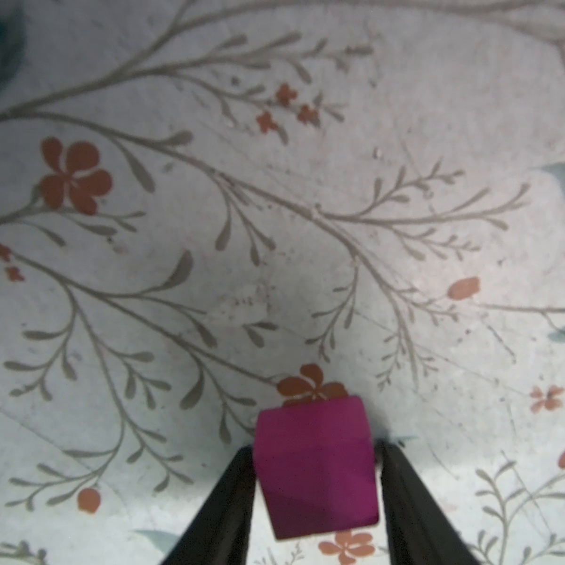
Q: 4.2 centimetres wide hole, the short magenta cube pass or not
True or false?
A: True
